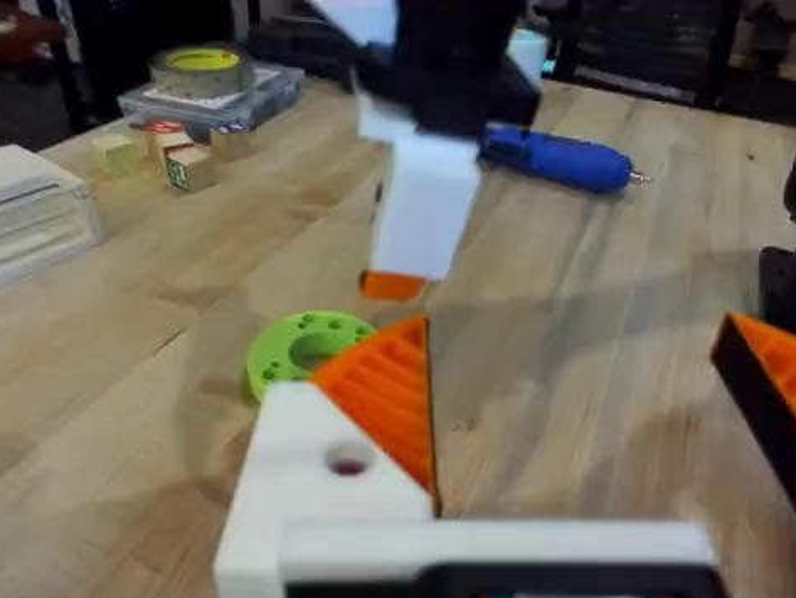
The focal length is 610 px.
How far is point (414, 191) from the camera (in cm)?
24.7
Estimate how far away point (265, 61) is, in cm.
85.2
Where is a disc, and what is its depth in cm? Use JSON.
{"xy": [307, 351], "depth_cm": 40.3}
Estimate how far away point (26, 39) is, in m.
1.274
